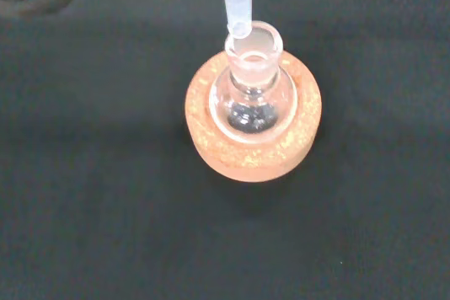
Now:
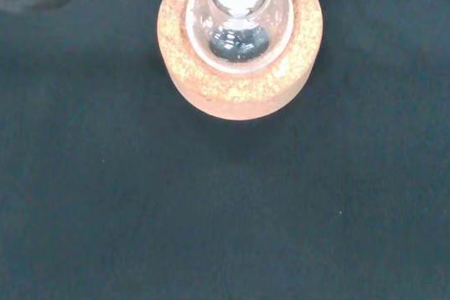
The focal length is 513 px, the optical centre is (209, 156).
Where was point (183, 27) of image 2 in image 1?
[206, 106]
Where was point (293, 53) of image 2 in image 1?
[297, 127]
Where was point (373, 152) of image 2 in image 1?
[368, 211]
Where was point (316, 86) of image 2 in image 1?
[318, 154]
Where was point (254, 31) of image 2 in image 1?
[265, 109]
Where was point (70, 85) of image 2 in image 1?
[110, 153]
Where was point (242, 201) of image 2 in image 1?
[255, 252]
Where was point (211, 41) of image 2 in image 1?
[229, 117]
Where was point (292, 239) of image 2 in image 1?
[300, 286]
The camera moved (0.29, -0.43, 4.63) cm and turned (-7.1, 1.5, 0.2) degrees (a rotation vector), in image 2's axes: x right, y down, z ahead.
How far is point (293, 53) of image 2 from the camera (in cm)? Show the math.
Same point in image 1: (297, 127)
Lens distortion: small
With the camera's turn undone = (297, 127) rotated by (7.1, -1.5, -0.2) degrees = (284, 62)
Parallax in x = 284 − 293 = -9 px, too small to triangulate
Depth ≈ 24.0 cm
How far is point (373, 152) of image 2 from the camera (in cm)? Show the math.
Same point in image 1: (368, 211)
Lens distortion: small
With the camera's turn undone = (368, 211) rotated by (7.1, -1.5, -0.2) degrees = (353, 147)
Parallax in x = 353 − 373 = -20 px
Pixels from centre = 353 − 209 = 144 px
Depth = (focal length × move right − pixels from centre × move ahead) / parallax = (513 × 0.29 − 144 × 4.63) / (-20) = (148.77 − 666.72) / (-20) = -517.95 / (-20) = 25.9 cm
